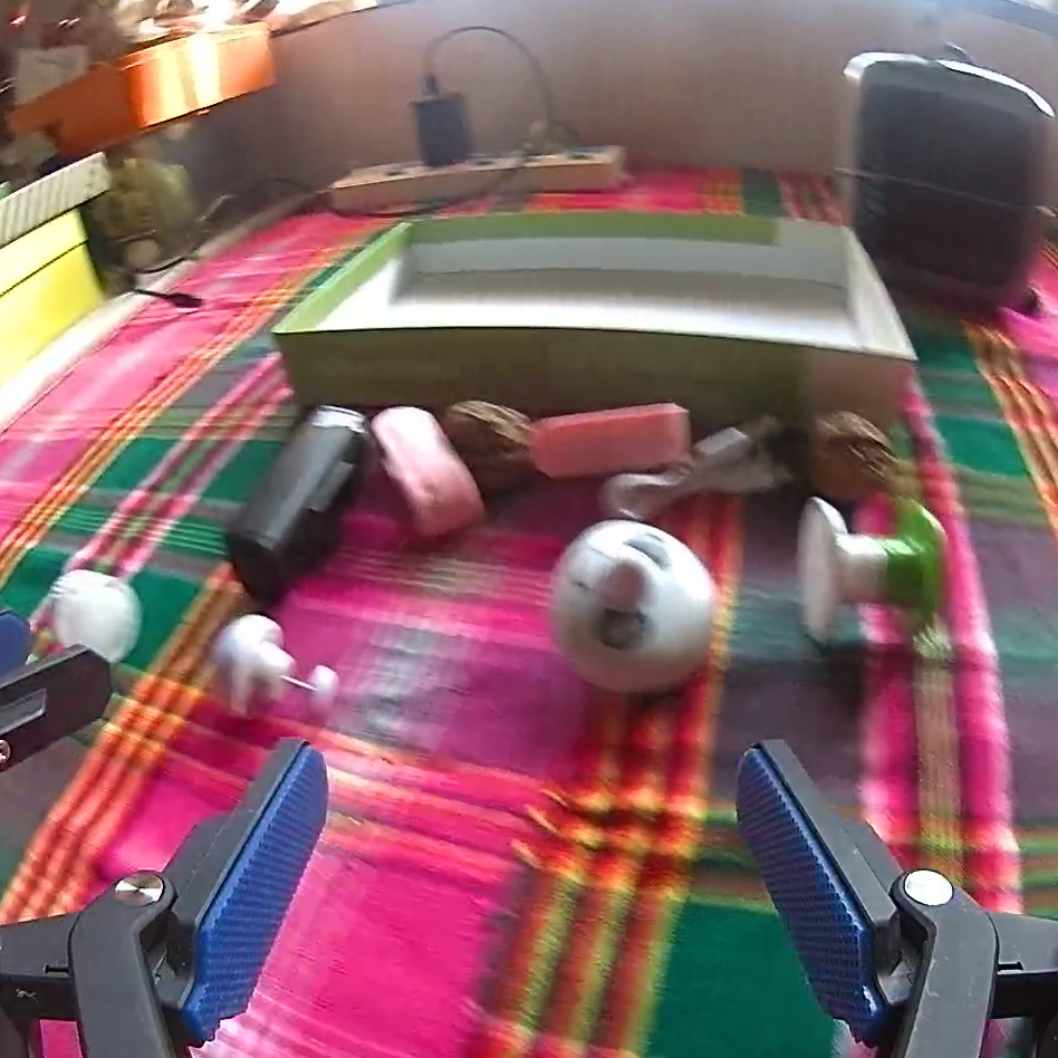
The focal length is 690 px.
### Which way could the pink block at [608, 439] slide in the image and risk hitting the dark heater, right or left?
right

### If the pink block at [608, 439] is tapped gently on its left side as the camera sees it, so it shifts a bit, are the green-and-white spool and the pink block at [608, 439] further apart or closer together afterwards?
closer together

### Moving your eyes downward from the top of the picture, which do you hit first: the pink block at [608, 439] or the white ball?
the pink block

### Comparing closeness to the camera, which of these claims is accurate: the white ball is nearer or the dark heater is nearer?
the white ball is nearer

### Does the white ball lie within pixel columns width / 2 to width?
no

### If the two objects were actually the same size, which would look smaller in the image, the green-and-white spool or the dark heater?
the dark heater

